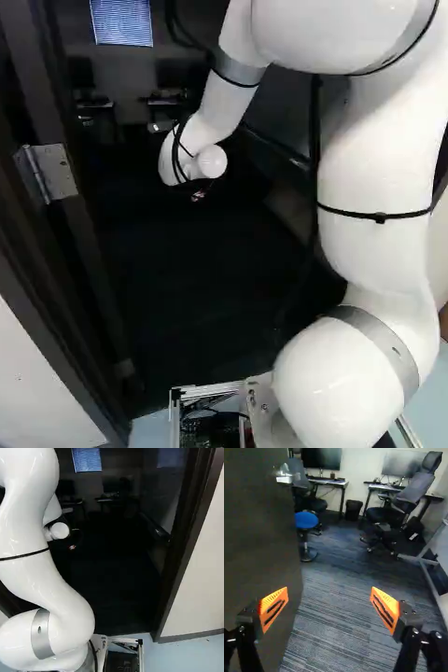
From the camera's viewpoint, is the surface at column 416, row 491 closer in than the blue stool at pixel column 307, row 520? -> Nope.
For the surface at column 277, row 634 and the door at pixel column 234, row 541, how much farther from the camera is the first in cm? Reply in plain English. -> About 33.1 cm.
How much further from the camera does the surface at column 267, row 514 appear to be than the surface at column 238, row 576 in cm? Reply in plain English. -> 10.2 cm.
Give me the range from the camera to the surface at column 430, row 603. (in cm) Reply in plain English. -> The surface at column 430, row 603 sits about 126.4 cm away.
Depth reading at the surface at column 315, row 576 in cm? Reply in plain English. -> Depth: 134.8 cm.
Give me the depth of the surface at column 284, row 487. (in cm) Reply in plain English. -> It's roughly 48.9 cm from the lens.
